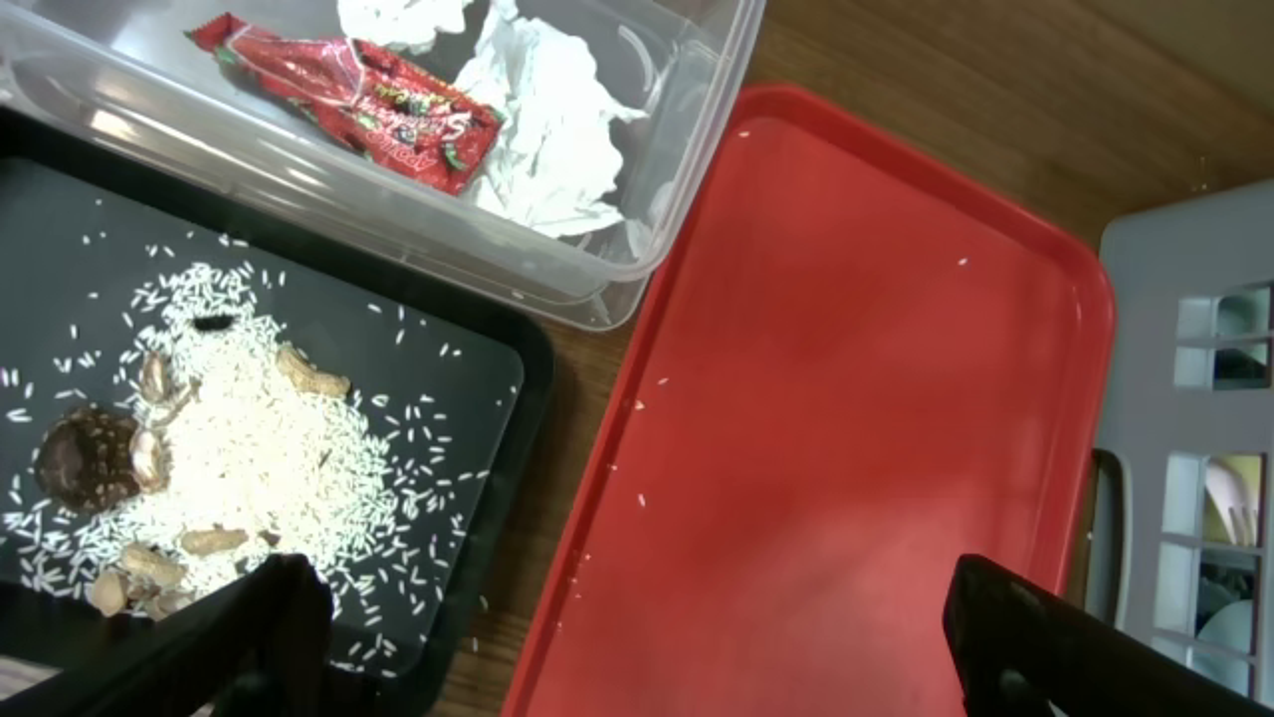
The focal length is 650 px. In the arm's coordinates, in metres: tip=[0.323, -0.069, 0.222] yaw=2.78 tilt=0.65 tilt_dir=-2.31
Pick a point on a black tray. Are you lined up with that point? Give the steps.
Black tray: at (492, 387)
Spot straight below the gripper: (509, 494)
Error right in the image ~ -0.010 m
Error up in the image ~ 0.051 m
Image right, in the arm's axes = (cos(yaw), sin(yaw)) = (cos(2.78), sin(2.78)) = (-0.935, 0.354)
Image up, in the arm's axes = (-sin(yaw), cos(yaw)) = (-0.354, -0.935)
Move = error right * image right + error up * image up = -0.010 * (-0.935, 0.354) + 0.051 * (-0.354, -0.935) = (-0.009, -0.051) m
Goal = tip + move = (0.323, -0.069) + (-0.009, -0.051) = (0.314, -0.120) m
Distance to move = sqrt((-0.009)**2 + (-0.051)**2) = 0.052 m
Lined up (within 0.02 m)? 0.052 >= 0.02, so no
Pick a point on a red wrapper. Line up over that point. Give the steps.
Red wrapper: at (379, 102)
Spot straight below the gripper: (509, 494)
Error right in the image ~ -0.068 m
Error up in the image ~ 0.181 m
Image right, in the arm's axes = (cos(yaw), sin(yaw)) = (cos(2.78), sin(2.78)) = (-0.935, 0.354)
Image up, in the arm's axes = (-sin(yaw), cos(yaw)) = (-0.354, -0.935)
Move = error right * image right + error up * image up = -0.068 * (-0.935, 0.354) + 0.181 * (-0.354, -0.935) = (0.000, -0.193) m
Goal = tip + move = (0.323, -0.069) + (0.000, -0.193) = (0.323, -0.262) m
Distance to move = sqrt(0.000**2 + (-0.193)**2) = 0.193 m
Lined up already (within 0.02 m)? 0.193 >= 0.02, so no
